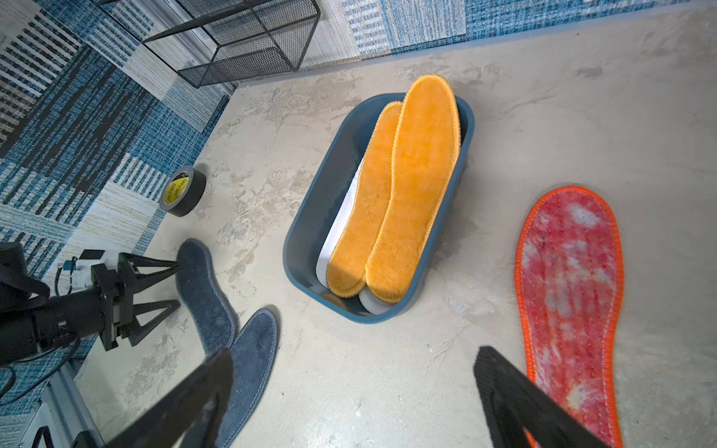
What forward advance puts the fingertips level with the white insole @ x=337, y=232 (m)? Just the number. 0.229
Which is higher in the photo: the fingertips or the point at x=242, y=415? the fingertips
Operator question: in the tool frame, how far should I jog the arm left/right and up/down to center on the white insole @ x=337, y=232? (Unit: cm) 2.5 left, 7.2 down
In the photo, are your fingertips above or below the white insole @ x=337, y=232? below
